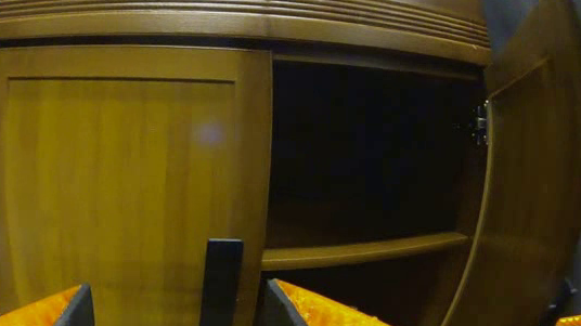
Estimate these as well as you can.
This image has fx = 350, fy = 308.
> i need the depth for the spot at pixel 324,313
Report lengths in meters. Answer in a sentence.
From the lens, the spot at pixel 324,313 is about 0.122m away.
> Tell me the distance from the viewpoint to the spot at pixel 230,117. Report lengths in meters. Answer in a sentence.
The spot at pixel 230,117 has a depth from the camera of 0.300m.
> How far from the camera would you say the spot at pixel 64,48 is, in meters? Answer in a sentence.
The spot at pixel 64,48 lies at roughly 0.239m from the camera.
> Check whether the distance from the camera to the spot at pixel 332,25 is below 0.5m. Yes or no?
Yes.
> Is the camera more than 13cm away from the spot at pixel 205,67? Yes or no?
Yes.
